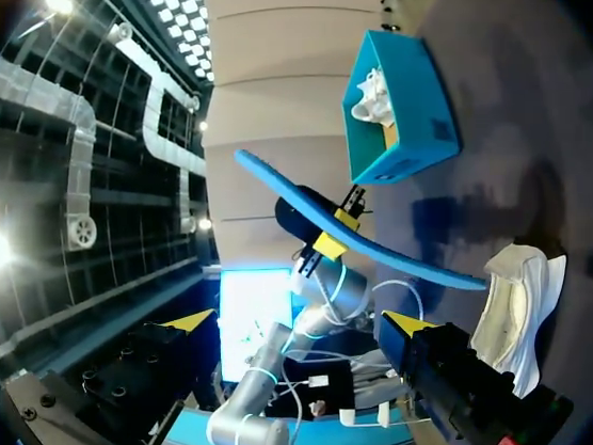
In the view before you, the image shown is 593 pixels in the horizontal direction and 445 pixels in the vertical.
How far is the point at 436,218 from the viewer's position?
1.450ft

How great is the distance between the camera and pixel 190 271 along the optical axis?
17.445 ft

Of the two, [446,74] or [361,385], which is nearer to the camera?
[446,74]

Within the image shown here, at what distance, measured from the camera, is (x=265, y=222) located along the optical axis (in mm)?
1979

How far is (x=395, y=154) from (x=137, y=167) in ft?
16.244

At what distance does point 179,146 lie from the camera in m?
4.770

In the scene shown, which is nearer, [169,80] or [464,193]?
[464,193]

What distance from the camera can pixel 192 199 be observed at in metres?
5.627

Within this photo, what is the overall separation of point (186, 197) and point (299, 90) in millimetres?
4484

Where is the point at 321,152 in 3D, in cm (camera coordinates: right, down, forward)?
(20.6, -58.5, 179.3)

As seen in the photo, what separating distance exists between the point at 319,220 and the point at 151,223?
5309mm

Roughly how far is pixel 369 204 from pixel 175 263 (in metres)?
5.146

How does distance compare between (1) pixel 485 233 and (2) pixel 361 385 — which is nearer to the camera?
(1) pixel 485 233

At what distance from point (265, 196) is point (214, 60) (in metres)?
1.549

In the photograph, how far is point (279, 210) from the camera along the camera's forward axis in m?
0.310

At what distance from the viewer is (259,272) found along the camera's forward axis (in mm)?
1953

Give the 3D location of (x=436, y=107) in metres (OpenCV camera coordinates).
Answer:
(0.268, -0.226, 0.329)

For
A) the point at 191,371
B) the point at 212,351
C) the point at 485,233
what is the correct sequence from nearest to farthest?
the point at 191,371, the point at 212,351, the point at 485,233

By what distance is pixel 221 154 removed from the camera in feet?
5.925

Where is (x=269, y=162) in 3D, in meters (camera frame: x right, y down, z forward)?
(-0.227, -0.500, 1.825)

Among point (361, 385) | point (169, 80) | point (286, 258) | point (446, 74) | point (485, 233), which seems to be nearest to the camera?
point (485, 233)

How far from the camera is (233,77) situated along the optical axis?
6.163 ft

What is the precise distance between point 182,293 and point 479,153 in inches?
221.95
